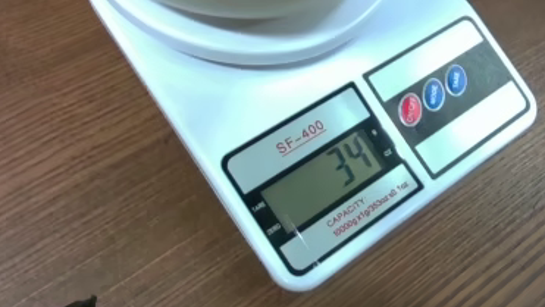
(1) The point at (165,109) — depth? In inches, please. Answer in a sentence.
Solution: The point at (165,109) has a depth from the camera of 7.8 inches.
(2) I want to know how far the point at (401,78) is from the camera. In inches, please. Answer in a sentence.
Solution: The point at (401,78) has a depth from the camera of 8.3 inches.
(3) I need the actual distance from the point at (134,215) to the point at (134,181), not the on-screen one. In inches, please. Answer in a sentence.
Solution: From the point at (134,215) to the point at (134,181) it is 0.6 inches.
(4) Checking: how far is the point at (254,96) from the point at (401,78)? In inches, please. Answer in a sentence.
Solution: Measured in 3D, the distance from the point at (254,96) to the point at (401,78) is 2.6 inches.
